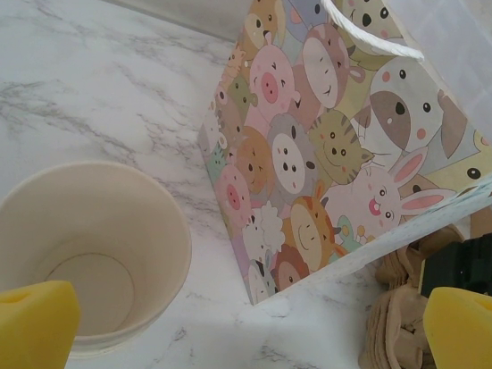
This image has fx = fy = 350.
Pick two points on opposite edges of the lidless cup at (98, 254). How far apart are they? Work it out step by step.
Actual size ≈ 8.6 cm
Edge pixels: (10, 192), (168, 304)
Size in pixels = √((168 - 10)² + (304 - 192)²) = 194 px
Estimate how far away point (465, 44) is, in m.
0.246
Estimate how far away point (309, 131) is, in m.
0.248
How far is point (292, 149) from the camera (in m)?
0.269
